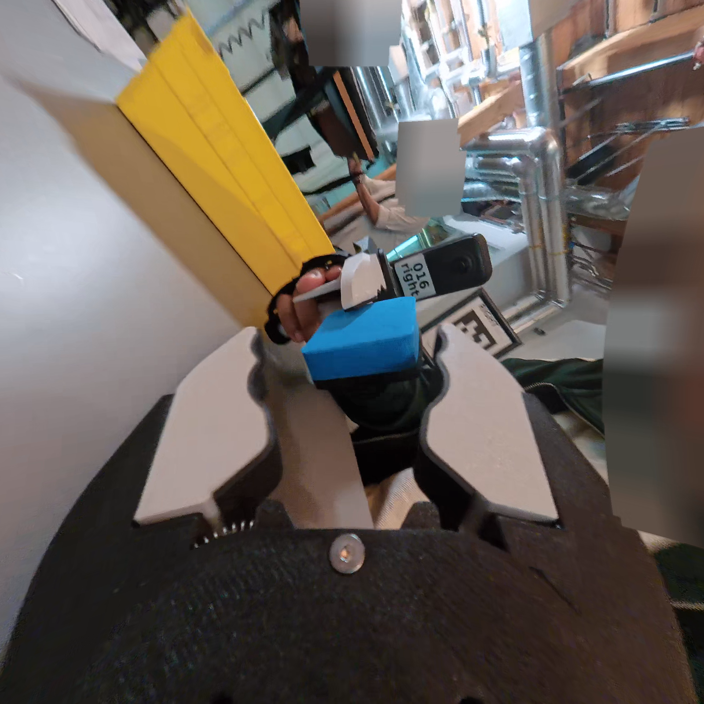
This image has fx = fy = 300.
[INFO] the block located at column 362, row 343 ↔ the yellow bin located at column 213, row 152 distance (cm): 30.0
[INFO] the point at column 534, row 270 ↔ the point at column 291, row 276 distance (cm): 335.1
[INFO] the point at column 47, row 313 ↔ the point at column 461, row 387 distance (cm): 15.2
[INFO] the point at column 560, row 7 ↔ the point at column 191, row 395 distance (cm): 311.9
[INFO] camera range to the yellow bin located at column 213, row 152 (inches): 11.7
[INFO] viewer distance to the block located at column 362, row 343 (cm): 12.1
